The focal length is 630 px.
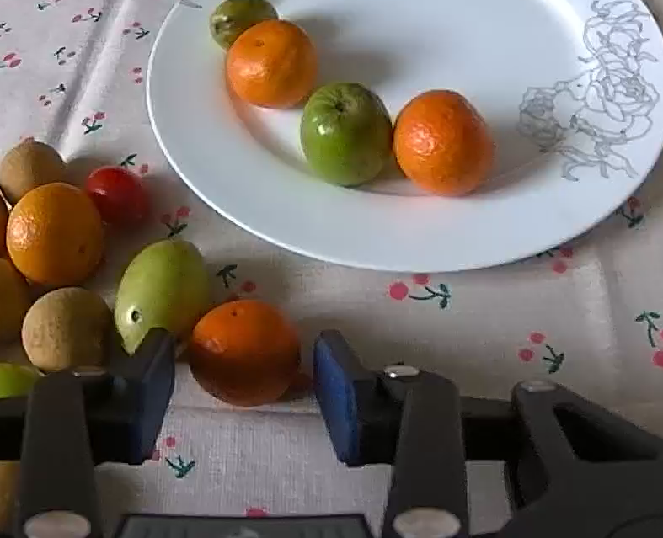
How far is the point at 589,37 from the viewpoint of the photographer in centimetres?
22.2

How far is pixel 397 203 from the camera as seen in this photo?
193mm

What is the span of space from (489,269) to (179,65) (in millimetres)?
140

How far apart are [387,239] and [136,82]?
135 millimetres

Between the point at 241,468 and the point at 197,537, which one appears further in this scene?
the point at 241,468

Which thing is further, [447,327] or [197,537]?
[447,327]

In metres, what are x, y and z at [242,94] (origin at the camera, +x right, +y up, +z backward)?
(-0.031, 0.062, -0.214)

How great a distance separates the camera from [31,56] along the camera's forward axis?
0.270 meters

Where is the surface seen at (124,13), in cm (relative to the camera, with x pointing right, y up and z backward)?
(-9.9, 12.4, -27.5)

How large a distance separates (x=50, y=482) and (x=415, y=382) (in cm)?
5.7

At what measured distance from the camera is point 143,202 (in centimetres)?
20.3

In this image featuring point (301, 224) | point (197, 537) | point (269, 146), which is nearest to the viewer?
point (197, 537)

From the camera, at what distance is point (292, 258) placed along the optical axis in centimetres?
19.4

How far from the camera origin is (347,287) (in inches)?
7.38

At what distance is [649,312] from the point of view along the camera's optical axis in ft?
0.562

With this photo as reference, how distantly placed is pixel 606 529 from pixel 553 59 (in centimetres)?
20.5

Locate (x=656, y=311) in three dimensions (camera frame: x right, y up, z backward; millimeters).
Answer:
(99, -15, -171)

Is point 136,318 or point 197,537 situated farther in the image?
point 136,318

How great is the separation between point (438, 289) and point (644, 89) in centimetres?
10.8

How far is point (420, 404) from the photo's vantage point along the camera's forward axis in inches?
3.53

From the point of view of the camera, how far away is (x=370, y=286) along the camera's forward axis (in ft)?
0.612

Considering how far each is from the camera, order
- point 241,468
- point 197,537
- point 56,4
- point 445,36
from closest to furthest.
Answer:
1. point 197,537
2. point 241,468
3. point 445,36
4. point 56,4

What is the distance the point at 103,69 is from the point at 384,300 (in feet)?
0.546
